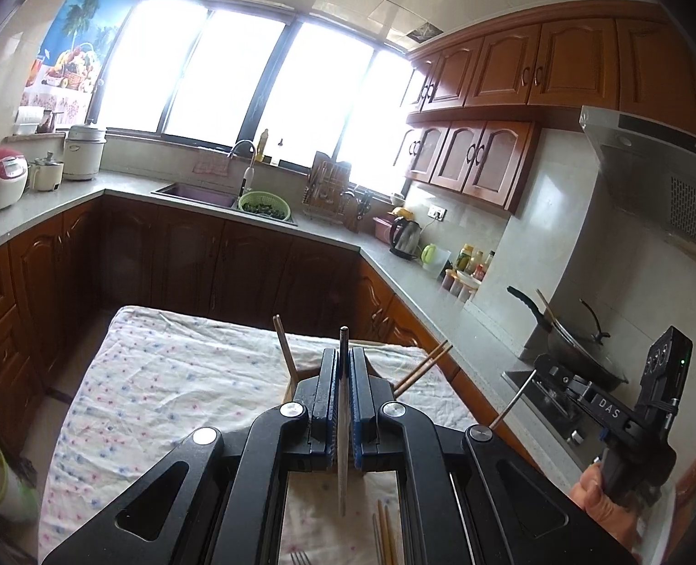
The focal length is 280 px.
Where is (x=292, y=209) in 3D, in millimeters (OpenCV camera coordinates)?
(-357, -471, 1753)

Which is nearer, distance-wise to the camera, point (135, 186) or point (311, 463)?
point (311, 463)

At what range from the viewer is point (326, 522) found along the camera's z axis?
26.4cm

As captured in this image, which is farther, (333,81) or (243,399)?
(333,81)

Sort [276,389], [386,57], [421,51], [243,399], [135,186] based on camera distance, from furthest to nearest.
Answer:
[386,57] > [421,51] > [135,186] > [276,389] > [243,399]

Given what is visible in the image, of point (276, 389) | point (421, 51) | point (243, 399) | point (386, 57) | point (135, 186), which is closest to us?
point (243, 399)

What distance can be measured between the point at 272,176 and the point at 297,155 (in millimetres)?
315

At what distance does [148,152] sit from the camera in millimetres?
1384

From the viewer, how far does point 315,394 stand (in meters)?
0.089

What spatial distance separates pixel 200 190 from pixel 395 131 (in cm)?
148.9

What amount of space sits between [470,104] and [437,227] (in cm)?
87.8

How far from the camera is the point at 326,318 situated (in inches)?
63.85

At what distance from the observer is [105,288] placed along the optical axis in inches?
44.82

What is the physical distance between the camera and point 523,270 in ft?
3.023

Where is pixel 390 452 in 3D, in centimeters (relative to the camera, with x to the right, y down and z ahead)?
(1.2, 4.5, 6.5)

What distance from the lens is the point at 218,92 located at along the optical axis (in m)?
1.521

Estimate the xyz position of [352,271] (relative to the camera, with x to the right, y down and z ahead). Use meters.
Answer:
(0.022, -0.062, 1.524)

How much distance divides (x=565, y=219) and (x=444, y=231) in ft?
3.213

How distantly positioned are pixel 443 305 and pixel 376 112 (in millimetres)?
1652

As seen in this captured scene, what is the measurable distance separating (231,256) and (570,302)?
4.924 feet

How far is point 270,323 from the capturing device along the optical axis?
1548 millimetres

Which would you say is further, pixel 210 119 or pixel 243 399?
pixel 210 119

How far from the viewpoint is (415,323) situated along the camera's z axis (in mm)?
977
